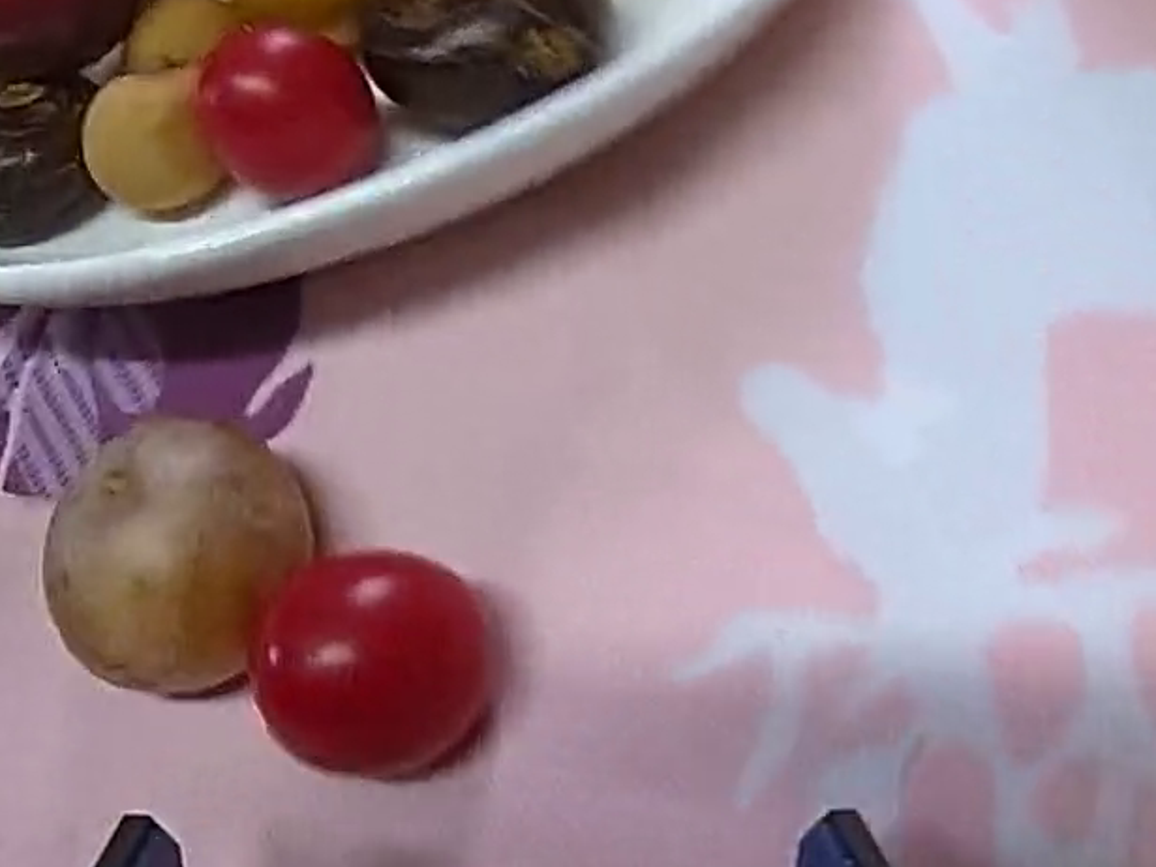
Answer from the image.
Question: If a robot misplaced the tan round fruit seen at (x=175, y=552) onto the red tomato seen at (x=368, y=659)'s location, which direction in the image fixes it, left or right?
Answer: left

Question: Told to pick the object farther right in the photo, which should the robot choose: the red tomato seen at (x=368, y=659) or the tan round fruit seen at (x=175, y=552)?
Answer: the red tomato

